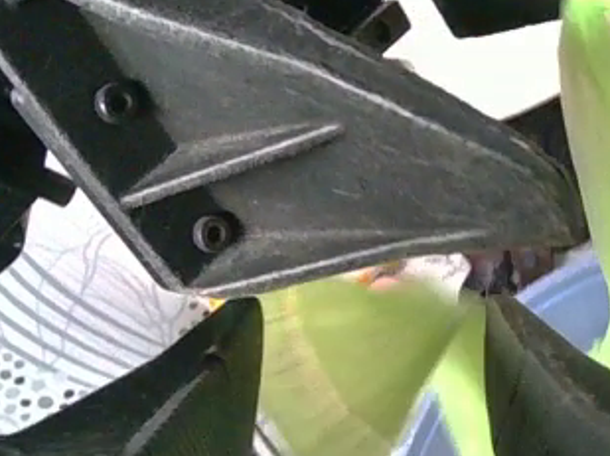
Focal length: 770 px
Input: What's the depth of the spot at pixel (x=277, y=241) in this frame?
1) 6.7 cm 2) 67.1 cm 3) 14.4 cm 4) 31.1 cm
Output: 3
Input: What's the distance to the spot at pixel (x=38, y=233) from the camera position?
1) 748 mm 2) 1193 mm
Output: 1
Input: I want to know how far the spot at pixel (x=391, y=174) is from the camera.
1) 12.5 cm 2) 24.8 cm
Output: 1
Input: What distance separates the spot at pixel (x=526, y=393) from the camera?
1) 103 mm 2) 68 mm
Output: 1
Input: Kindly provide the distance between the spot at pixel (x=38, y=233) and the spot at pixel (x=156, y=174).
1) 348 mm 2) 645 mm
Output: 2
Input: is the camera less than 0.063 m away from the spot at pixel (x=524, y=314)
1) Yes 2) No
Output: 2
